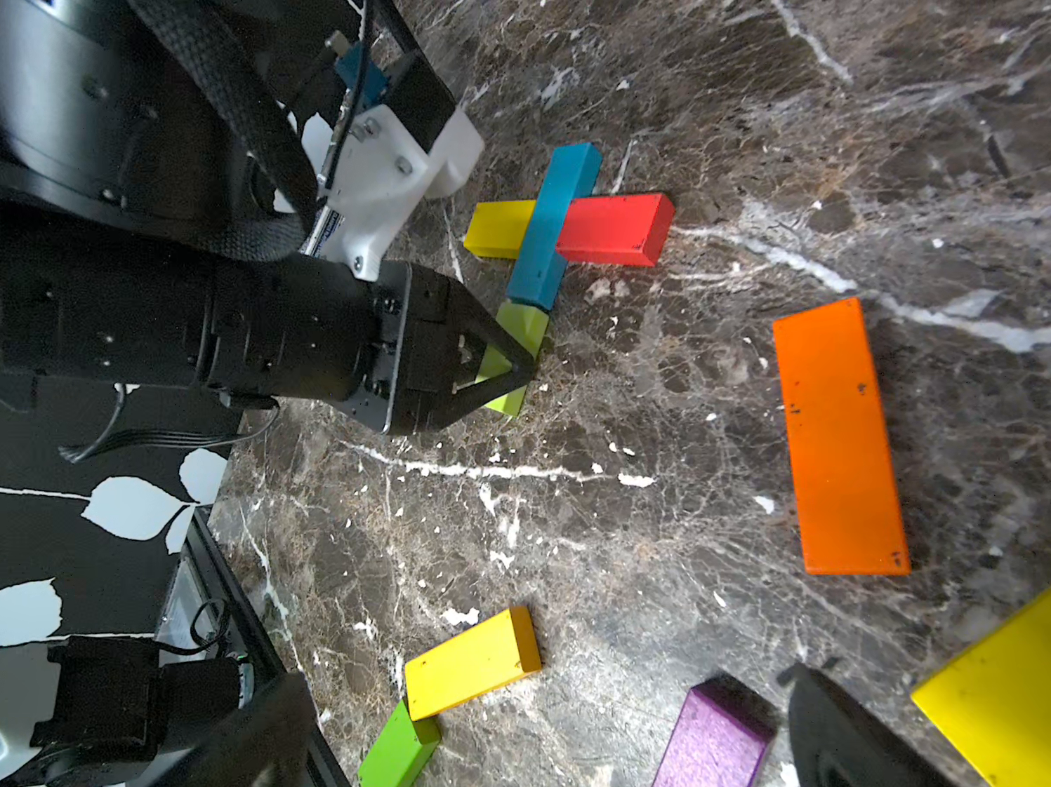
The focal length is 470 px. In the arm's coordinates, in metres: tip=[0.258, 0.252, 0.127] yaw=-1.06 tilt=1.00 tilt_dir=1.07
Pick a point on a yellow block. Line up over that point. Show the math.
Yellow block: at (479, 662)
Spot straight below the gripper: (737, 653)
Error right in the picture: about -0.127 m
Error up in the picture: about -0.011 m
Picture right, in the arm's axes = (cos(yaw), sin(yaw)) = (cos(-1.06), sin(-1.06)) = (0.489, -0.872)
Picture up, in the arm's axes = (-sin(yaw), cos(yaw)) = (0.872, 0.489)
Move = error right * picture right + error up * picture up = -0.127 * (0.489, -0.872) + (-0.011) * (0.872, 0.489) = (-0.072, 0.105) m
Goal = tip + move = (0.258, 0.252) + (-0.072, 0.105) = (0.186, 0.357) m
Length of the move = sqrt((-0.072)^2 + 0.105^2) = 0.127 m
Lined up already (within 0.02 m)? 0.127 >= 0.02, so no
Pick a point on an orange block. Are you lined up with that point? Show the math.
Orange block: at (853, 542)
Spot straight below the gripper: (737, 653)
Error right in the picture: about 0.046 m
Error up in the picture: about 0.035 m
Picture right, in the arm's axes = (cos(yaw), sin(yaw)) = (cos(-1.06), sin(-1.06)) = (0.489, -0.872)
Picture up, in the arm's axes = (-sin(yaw), cos(yaw)) = (0.872, 0.489)
Move = error right * picture right + error up * picture up = 0.046 * (0.489, -0.872) + 0.035 * (0.872, 0.489) = (0.053, -0.023) m
Goal = tip + move = (0.258, 0.252) + (0.053, -0.023) = (0.311, 0.229) m
Length of the move = sqrt(0.053^2 + (-0.023)^2) = 0.058 m
Lined up (within 0.02 m)? 0.058 >= 0.02, so no
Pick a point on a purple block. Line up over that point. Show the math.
Purple block: at (717, 743)
Spot straight below the gripper: (737, 653)
Error right in the picture: about -0.006 m
Error up in the picture: about -0.027 m
Picture right, in the arm's axes = (cos(yaw), sin(yaw)) = (cos(-1.06), sin(-1.06)) = (0.489, -0.872)
Picture up, in the arm's axes = (-sin(yaw), cos(yaw)) = (0.872, 0.489)
Move = error right * picture right + error up * picture up = -0.006 * (0.489, -0.872) + (-0.027) * (0.872, 0.489) = (-0.026, -0.008) m
Goal = tip + move = (0.258, 0.252) + (-0.026, -0.008) = (0.232, 0.244) m
Length of the move = sqrt((-0.026)^2 + (-0.008)^2) = 0.027 m
Lined up already (within 0.02 m)? 0.027 >= 0.02, so no
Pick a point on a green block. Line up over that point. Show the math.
Green block: at (408, 741)
Spot straight below the gripper: (737, 653)
Error right in the picture: about -0.183 m
Error up in the picture: about -0.053 m
Picture right, in the arm's axes = (cos(yaw), sin(yaw)) = (cos(-1.06), sin(-1.06)) = (0.489, -0.872)
Picture up, in the arm's axes = (-sin(yaw), cos(yaw)) = (0.872, 0.489)
Move = error right * picture right + error up * picture up = -0.183 * (0.489, -0.872) + (-0.053) * (0.872, 0.489) = (-0.136, 0.134) m
Goal = tip + move = (0.258, 0.252) + (-0.136, 0.134) = (0.122, 0.386) m
Length of the move = sqrt((-0.136)^2 + 0.134^2) = 0.191 m
Lined up already (within 0.02 m)? 0.191 >= 0.02, so no
